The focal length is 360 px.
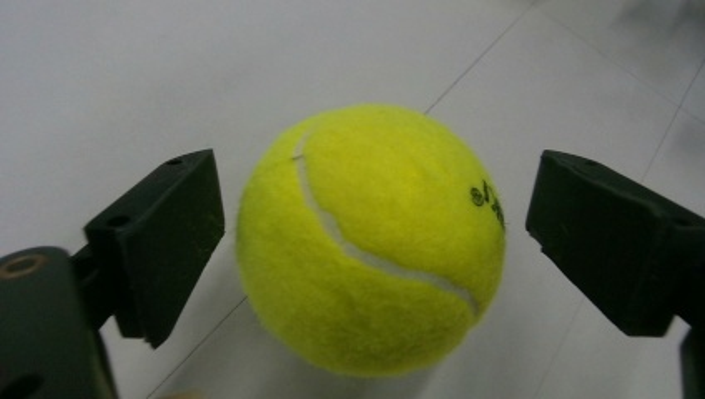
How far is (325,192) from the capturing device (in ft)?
0.216

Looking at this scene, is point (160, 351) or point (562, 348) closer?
point (160, 351)

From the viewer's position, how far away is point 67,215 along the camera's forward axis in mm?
114

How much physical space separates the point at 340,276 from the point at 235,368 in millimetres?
65

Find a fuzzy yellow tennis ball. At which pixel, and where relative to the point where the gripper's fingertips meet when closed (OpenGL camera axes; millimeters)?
[371,241], offset (-1, -12, 45)

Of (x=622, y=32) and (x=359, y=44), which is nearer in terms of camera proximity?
(x=359, y=44)

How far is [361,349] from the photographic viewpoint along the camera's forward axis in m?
0.067

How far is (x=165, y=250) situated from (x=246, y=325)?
48 mm

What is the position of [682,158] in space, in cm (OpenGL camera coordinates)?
(16.0, 2.0, -17.3)

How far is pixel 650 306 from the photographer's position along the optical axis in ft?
0.221

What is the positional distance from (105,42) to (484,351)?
18.3 centimetres

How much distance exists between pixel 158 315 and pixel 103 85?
10.6 centimetres

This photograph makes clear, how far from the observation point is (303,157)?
7.1 centimetres

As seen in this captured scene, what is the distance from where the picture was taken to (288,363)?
0.360 feet

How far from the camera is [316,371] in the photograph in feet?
0.362

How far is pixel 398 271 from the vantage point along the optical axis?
63 mm

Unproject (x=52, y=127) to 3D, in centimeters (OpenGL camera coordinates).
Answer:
(-10.5, 2.5, -12.5)

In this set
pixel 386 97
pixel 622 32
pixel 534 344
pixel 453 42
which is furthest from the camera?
pixel 622 32
